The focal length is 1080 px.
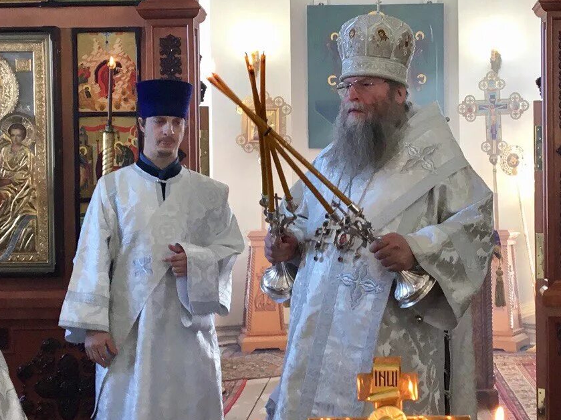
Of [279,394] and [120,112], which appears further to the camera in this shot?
[120,112]

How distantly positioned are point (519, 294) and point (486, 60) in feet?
9.69

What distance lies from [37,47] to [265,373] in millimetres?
5389

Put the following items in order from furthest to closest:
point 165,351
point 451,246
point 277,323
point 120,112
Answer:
point 277,323 > point 120,112 > point 165,351 > point 451,246

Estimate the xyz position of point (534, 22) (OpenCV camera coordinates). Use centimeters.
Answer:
(320, -236, 1335)

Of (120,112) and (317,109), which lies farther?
(317,109)

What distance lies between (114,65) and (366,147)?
252 cm

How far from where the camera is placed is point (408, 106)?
4289mm

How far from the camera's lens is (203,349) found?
5407 millimetres

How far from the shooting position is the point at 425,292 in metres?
3.82

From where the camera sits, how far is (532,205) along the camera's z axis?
1351 cm

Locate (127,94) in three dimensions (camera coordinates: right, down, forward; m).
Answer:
(-0.88, -0.67, 6.28)

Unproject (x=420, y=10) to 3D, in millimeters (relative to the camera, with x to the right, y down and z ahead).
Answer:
(1814, -2593, 13854)

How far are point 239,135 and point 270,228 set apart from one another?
939 cm

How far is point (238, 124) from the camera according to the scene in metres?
13.6

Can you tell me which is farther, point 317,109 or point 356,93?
point 317,109

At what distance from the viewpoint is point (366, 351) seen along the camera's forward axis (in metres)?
3.98

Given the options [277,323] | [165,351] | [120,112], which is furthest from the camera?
[277,323]

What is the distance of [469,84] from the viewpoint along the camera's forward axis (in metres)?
13.4

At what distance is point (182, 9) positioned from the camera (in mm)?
6083

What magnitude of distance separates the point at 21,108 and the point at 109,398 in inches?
75.7

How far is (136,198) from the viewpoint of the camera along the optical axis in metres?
5.42

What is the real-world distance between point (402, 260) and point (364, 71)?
2.59ft
